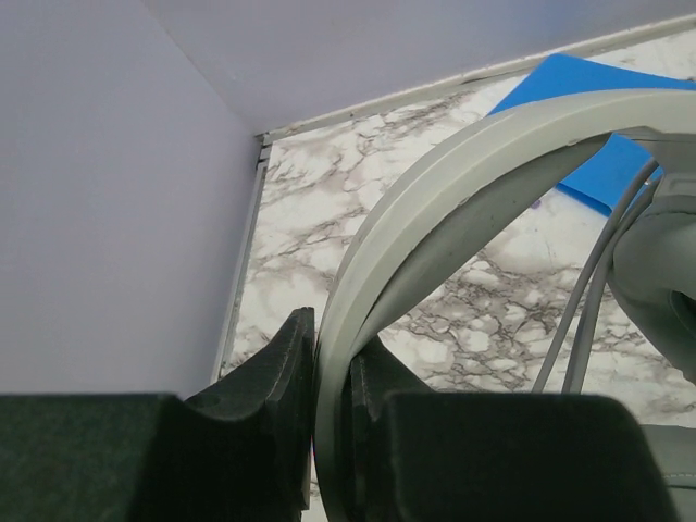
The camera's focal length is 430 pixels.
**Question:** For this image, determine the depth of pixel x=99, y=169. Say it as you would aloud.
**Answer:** Four hundred forty-nine millimetres

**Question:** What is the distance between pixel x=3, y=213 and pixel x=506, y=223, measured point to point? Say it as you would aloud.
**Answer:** Four hundred twenty-two millimetres

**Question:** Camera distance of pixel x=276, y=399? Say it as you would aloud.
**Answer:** Seventy-two millimetres

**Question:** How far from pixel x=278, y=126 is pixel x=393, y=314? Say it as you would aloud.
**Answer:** Six hundred fifty-nine millimetres

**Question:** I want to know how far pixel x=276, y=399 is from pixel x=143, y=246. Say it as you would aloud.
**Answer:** Four hundred seventy-five millimetres

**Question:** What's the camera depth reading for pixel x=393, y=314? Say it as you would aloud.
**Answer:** One hundred five millimetres

